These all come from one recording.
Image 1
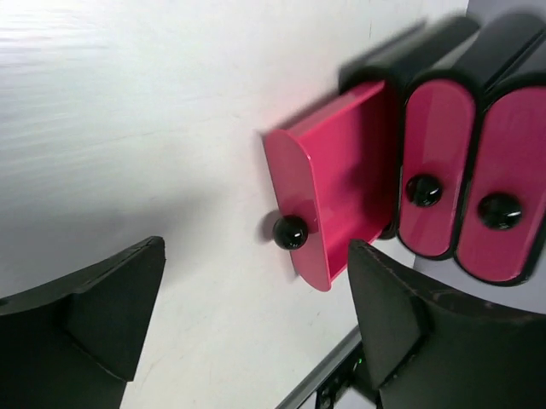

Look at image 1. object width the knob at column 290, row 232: 3.0 centimetres.
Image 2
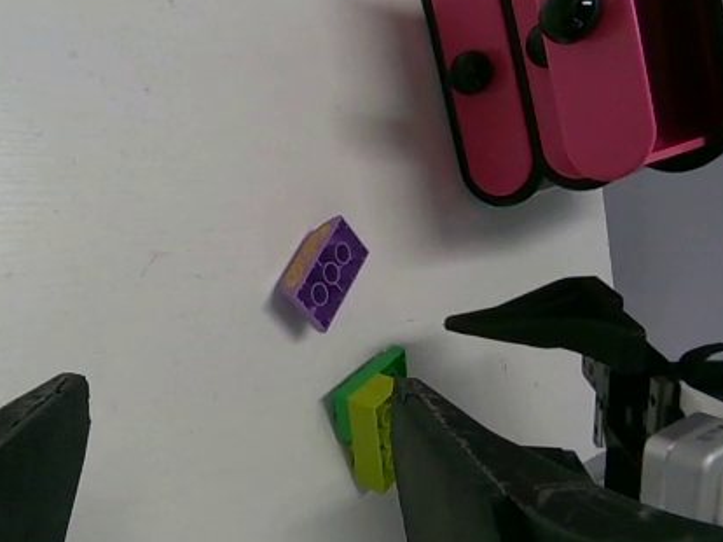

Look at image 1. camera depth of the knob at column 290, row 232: 27.8 centimetres.
